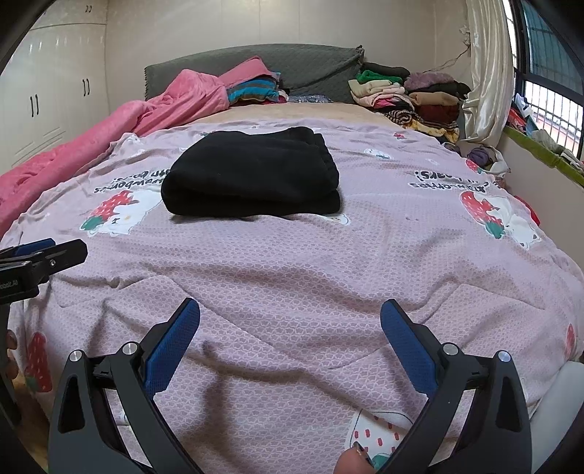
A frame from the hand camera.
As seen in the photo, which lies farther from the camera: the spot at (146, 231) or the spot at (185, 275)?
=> I think the spot at (146, 231).
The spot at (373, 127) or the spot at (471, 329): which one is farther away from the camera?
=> It would be the spot at (373, 127).
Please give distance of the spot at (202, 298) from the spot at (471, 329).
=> Somewhere around 20.1 cm.
